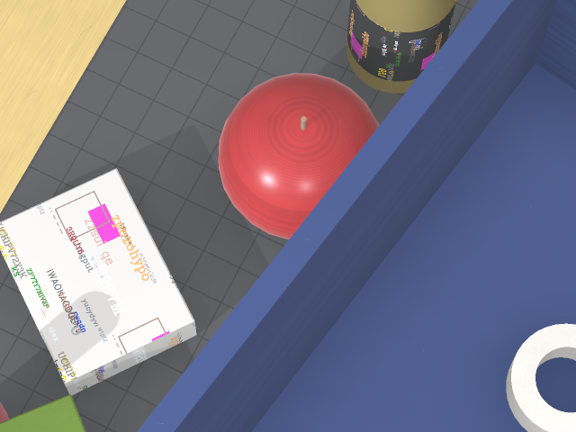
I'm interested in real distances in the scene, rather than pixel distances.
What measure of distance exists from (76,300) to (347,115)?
0.156 metres

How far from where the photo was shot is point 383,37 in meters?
0.860

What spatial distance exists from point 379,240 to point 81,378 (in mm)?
155

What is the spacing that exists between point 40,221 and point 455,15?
0.243 m

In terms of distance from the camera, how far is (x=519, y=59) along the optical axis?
868 mm

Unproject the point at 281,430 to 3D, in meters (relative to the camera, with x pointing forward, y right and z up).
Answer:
(0.856, -0.003, -0.103)

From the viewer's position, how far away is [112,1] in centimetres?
165.6

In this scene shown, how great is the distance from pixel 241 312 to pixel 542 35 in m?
0.264

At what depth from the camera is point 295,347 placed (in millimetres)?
815

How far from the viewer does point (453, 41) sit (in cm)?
74.2

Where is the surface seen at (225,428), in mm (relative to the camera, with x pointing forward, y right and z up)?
(785, -27, -93)

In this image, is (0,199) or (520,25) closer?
(520,25)

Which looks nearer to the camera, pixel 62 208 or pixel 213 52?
pixel 62 208

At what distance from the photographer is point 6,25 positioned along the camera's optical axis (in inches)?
64.82

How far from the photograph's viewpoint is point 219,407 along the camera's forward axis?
738 mm

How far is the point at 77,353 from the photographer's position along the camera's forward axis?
2.766 ft

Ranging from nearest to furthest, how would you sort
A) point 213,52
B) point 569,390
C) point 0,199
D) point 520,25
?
point 520,25, point 569,390, point 213,52, point 0,199

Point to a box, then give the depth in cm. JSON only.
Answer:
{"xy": [94, 282], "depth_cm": 85.5}
